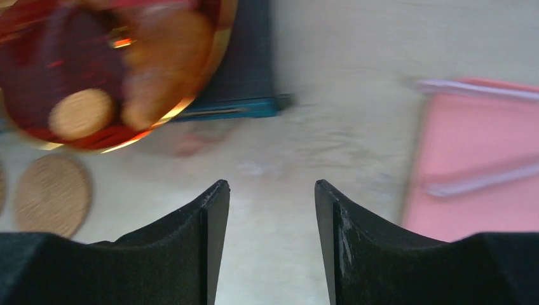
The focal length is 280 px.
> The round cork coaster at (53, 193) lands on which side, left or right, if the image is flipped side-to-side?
Right.
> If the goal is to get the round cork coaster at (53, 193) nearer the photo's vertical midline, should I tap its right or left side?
Left.
